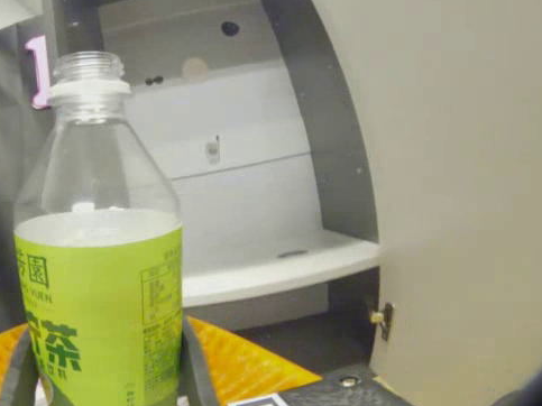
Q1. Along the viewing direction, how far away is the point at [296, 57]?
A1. Depth: 61.1 cm.

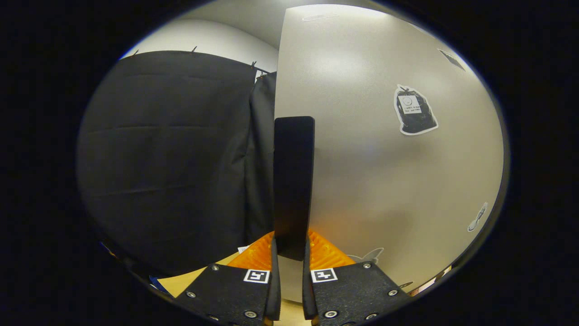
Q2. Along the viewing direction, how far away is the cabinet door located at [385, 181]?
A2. Depth: 11.2 cm.

